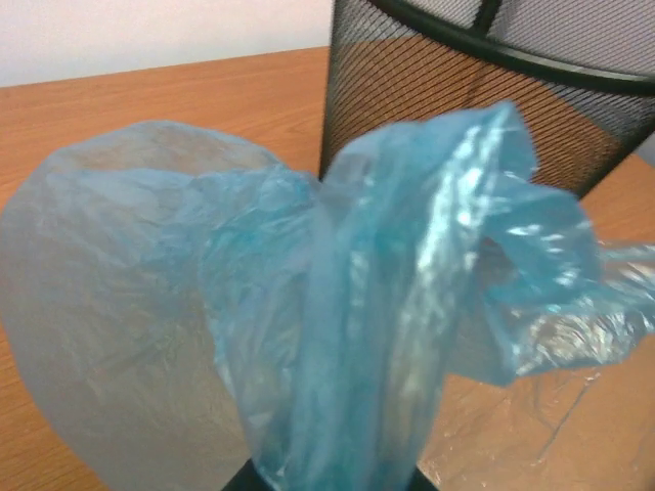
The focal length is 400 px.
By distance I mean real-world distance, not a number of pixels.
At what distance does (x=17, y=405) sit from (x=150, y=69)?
0.470 metres

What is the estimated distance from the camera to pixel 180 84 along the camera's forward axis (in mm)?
561

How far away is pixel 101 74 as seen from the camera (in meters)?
0.575

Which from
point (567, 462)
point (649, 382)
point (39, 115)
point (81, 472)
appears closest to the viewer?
point (81, 472)

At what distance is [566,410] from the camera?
34.8 cm

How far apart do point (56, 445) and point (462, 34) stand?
0.358 meters

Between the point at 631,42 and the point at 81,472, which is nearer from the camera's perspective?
the point at 81,472

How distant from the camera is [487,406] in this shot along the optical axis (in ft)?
1.116

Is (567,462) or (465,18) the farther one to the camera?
(465,18)

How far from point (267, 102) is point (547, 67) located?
445 millimetres

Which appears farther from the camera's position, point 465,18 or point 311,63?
point 465,18

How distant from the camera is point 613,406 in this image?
357 mm

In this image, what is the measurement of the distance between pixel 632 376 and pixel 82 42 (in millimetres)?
755

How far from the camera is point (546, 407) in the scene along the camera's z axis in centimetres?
34.6

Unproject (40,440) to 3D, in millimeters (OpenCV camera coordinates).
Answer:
(-201, 137, 281)

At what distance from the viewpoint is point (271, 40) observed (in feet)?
2.173

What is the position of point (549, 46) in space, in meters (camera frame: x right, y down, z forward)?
(0.425, -0.378, 0.748)

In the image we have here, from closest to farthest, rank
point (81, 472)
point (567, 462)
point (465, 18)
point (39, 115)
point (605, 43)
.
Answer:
1. point (81, 472)
2. point (567, 462)
3. point (39, 115)
4. point (605, 43)
5. point (465, 18)

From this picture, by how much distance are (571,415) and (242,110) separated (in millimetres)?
506

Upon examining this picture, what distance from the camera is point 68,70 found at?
55.0 cm

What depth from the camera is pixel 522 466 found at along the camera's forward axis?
1.027ft

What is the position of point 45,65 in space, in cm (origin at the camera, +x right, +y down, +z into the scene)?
(-37.5, -24.4, 53.3)

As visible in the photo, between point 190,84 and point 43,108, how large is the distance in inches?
7.27
